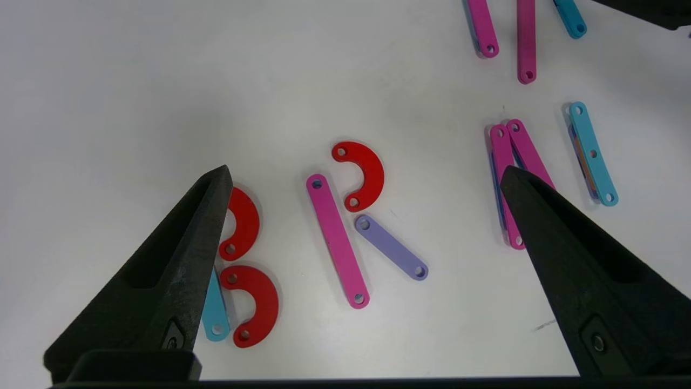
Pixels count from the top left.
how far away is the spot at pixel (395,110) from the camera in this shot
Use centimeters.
35.7 cm
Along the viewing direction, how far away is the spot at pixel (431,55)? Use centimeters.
37.1 cm
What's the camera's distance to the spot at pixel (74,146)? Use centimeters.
30.7 cm
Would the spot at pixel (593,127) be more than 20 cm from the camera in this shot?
Yes
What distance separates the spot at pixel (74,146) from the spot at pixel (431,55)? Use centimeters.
35.5 cm
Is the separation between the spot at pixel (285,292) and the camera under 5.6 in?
No
